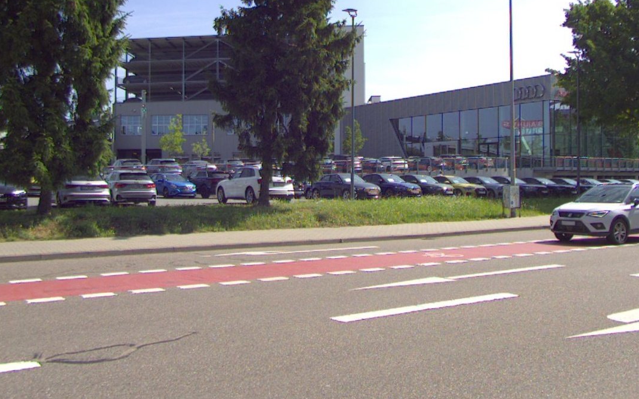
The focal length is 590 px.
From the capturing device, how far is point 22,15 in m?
13.8

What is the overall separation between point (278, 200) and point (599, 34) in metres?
24.5

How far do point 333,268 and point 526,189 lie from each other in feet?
91.1

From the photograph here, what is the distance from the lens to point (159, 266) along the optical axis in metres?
10.4

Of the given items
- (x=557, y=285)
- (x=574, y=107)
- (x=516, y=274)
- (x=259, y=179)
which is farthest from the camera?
(x=574, y=107)

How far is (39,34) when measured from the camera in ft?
46.7

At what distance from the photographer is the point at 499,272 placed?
9629mm

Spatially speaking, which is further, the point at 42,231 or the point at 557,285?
the point at 42,231

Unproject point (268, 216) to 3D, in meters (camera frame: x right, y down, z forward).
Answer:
(-1.63, 0.52, 18.57)

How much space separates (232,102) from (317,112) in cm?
295

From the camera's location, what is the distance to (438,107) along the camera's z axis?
73.3 meters

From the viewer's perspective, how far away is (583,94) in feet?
126

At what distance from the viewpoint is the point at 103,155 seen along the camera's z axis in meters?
16.4

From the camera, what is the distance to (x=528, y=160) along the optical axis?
202 ft

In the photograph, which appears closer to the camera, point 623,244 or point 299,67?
point 623,244

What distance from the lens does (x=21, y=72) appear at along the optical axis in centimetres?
1515

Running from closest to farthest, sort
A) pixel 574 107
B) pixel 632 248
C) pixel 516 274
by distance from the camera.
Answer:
pixel 516 274 → pixel 632 248 → pixel 574 107

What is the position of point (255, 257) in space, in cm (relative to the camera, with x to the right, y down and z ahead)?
(-129, 111, 1166)

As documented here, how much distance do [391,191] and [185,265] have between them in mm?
16434

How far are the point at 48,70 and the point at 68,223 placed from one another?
158 inches

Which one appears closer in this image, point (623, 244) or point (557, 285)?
point (557, 285)

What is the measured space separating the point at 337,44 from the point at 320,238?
6727 millimetres

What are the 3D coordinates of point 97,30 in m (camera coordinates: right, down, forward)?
(-5.90, -4.32, 14.92)
